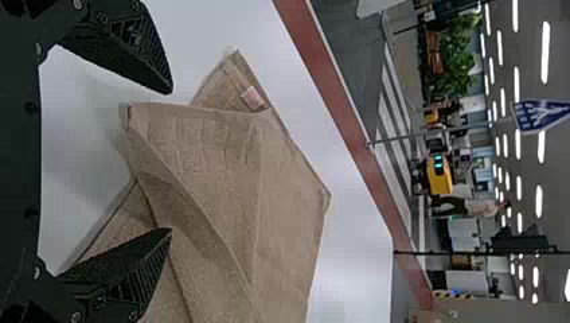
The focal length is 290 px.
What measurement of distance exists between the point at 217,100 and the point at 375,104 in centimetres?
454.7

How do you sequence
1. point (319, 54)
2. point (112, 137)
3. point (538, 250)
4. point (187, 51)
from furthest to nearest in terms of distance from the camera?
point (538, 250) > point (319, 54) > point (187, 51) > point (112, 137)

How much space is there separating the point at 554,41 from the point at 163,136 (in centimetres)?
702.1

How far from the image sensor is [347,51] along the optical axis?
12.396 ft

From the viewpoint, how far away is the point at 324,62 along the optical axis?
3085 millimetres

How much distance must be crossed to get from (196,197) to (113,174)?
3.25 inches

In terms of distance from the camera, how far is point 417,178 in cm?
602.6

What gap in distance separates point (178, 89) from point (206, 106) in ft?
0.117

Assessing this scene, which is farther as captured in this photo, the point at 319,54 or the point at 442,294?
the point at 442,294

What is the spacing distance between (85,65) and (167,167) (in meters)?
0.106

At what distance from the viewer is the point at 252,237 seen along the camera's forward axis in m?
0.353

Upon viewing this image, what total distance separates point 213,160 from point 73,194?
13.7 cm

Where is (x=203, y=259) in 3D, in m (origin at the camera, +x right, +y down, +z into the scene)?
(-0.084, 0.102, 0.298)

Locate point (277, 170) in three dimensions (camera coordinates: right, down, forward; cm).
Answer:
(-1.1, 1.5, 43.4)

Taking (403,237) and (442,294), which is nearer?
(403,237)

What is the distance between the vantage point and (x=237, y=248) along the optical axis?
335mm

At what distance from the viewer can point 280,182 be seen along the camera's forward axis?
43.8 centimetres

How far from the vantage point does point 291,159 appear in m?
0.468

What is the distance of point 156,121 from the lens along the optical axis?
0.912 feet

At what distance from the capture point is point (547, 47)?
5218mm

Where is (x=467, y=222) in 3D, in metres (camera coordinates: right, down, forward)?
(4.789, 1.644, 7.601)

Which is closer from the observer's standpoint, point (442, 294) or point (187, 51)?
point (187, 51)

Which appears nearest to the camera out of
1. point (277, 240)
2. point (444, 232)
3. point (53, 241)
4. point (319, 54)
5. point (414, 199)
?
point (53, 241)
